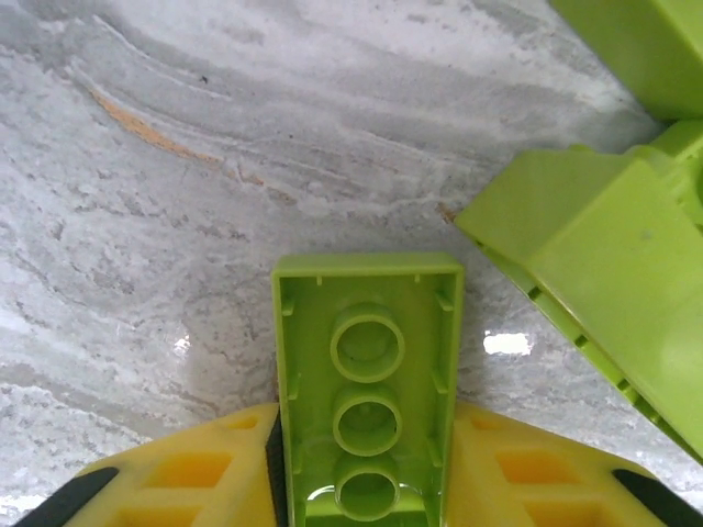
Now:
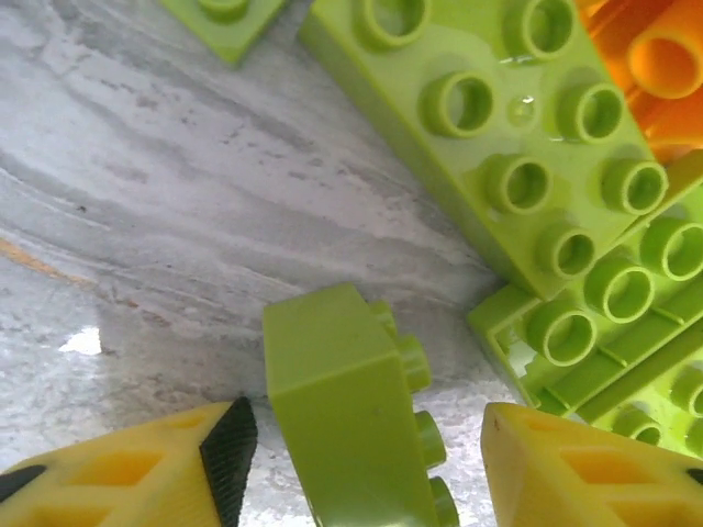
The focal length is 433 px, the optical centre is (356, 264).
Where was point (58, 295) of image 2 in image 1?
[189, 176]
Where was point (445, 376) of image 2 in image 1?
hidden
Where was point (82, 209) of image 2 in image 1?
[204, 79]
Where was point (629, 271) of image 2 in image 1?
out of view
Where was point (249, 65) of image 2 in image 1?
out of view
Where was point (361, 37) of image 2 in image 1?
out of view
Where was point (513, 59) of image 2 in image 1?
out of view
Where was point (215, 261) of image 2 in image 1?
[337, 127]
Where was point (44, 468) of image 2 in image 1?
on the gripper
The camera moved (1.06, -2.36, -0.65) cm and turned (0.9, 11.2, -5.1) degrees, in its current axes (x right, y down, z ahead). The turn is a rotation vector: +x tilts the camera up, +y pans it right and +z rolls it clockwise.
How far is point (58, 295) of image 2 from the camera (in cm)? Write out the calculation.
Match in image 1: (189, 176)
Lens distortion: small
With the camera's turn undone = (189, 176) rotated by (-0.9, -11.2, 5.1) degrees = (93, 155)
Shift in y = 155 - 295 = -140 px
Pixels from centre = 155 - 264 = -109 px
Depth = (focal length * move down - pixels from centre * move ahead) / shift = (433 * (-2.36) - (-109) * (-0.65)) / (-140) = (-1021.88 - 70.85) / (-140) = -1092.73 / (-140) = 7.8 cm
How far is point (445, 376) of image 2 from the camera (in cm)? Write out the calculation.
Match in image 1: hidden, so can't triangulate
Estimated depth ≈ 10.2 cm
